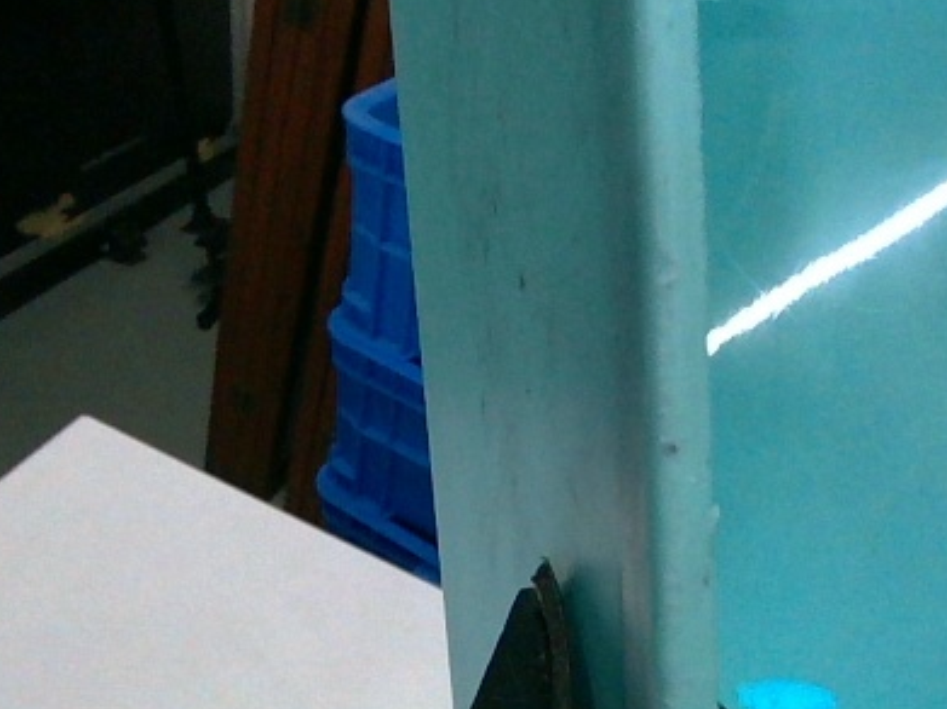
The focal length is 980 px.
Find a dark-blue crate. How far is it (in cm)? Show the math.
Position in the image: (379, 289)
Edges: (362, 93), (383, 338)
Size in pixels = sqrt((383 - 362)^2 + (338 - 93)^2) = 246 px
Real size ≈ 15.9 cm
Depth = focal length * real size / size in pixels = 980 * 15.9 / 246 = 63.3 cm
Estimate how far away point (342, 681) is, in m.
0.520
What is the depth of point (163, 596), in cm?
53.8
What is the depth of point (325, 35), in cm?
99.7
